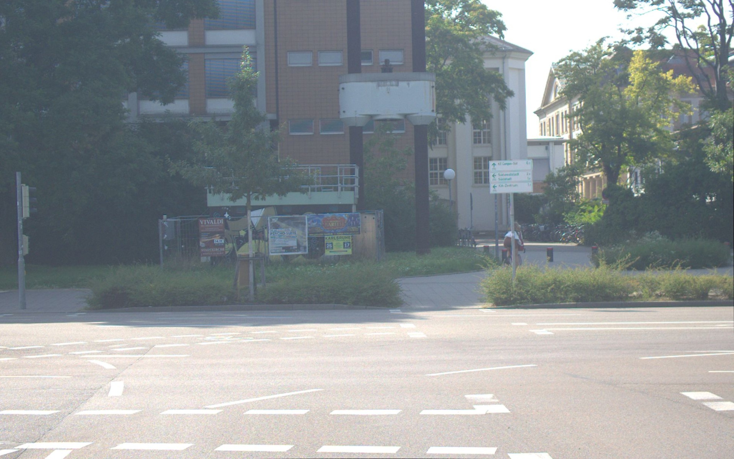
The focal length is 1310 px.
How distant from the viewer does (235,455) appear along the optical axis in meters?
8.55

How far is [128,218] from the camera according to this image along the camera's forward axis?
49.3 meters

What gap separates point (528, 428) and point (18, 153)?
111ft

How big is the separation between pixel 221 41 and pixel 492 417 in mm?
61316

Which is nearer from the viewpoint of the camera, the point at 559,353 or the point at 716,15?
the point at 559,353

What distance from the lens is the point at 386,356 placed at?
1644 centimetres

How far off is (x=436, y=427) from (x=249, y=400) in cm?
237

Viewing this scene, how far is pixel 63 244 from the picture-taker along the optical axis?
177ft

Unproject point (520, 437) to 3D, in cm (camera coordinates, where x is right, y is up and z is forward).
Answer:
(109, -147, 917)

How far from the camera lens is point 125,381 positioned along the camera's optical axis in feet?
45.6

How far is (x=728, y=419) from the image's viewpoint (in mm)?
9866

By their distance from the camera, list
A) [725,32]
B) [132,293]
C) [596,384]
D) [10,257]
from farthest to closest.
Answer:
[725,32] > [10,257] > [132,293] > [596,384]

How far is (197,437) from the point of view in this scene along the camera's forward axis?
935 cm

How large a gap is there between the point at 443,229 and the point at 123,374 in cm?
4021

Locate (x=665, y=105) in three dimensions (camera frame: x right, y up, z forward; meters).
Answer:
(15.75, 6.19, 68.59)

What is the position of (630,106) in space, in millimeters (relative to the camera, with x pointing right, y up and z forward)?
(13420, 5946, 66032)

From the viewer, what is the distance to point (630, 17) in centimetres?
6231

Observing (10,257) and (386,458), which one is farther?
(10,257)

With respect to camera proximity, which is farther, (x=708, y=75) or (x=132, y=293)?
(x=708, y=75)

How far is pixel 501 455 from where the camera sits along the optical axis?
8.46 meters

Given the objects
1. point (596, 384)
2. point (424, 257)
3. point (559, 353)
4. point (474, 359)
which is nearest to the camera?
point (596, 384)

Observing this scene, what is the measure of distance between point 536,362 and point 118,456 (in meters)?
7.36

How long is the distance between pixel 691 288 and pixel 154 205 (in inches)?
1000
